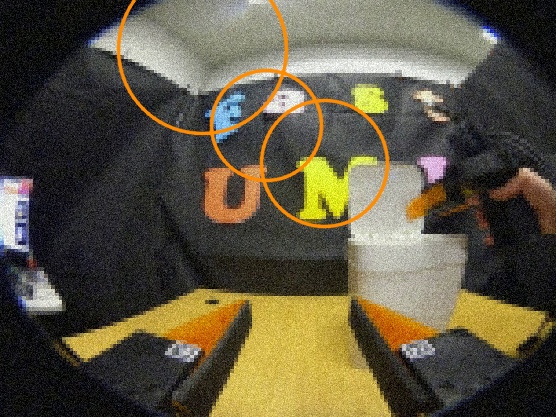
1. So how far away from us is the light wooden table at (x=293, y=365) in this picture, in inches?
11
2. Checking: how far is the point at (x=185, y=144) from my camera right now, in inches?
36
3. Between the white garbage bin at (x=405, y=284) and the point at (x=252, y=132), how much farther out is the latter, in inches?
28
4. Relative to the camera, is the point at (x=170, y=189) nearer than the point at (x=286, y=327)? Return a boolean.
False
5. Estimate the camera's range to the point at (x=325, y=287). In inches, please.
27
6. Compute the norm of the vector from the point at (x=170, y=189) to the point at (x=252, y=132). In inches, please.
20
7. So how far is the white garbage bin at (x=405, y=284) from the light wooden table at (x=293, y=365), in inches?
11
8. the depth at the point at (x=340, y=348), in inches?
13
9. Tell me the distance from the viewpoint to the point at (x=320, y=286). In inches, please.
27
